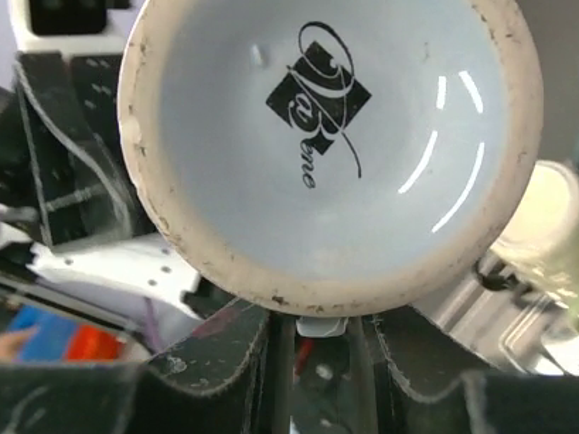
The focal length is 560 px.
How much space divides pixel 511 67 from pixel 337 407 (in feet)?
1.740

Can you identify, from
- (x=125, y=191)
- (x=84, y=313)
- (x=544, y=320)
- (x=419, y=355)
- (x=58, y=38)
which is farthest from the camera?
(x=84, y=313)

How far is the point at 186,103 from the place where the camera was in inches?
3.51

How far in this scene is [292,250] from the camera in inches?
3.72

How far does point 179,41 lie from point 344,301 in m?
0.049

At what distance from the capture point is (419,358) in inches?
3.10

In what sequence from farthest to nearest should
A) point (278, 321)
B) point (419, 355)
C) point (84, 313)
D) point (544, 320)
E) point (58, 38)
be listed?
point (84, 313), point (544, 320), point (58, 38), point (278, 321), point (419, 355)

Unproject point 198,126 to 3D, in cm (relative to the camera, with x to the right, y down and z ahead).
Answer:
(-1.5, -1.5, 9.1)

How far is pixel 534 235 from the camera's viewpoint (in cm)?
37.9

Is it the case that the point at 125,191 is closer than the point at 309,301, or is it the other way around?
the point at 309,301

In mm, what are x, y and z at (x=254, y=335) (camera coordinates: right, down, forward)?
(-5, 19, 90)

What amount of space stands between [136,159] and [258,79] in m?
0.023

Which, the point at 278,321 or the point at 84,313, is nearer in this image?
the point at 278,321

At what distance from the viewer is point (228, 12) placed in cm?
8.5

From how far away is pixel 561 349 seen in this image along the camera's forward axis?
0.417 m

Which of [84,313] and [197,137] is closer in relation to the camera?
[197,137]

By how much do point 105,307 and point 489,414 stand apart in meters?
0.937

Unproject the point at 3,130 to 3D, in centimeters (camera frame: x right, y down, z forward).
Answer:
(-16.8, -5.1, 33.8)

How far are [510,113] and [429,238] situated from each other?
0.078 feet

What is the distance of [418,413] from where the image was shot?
6.4 cm

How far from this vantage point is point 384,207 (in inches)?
3.72

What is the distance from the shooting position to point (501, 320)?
46.7 cm
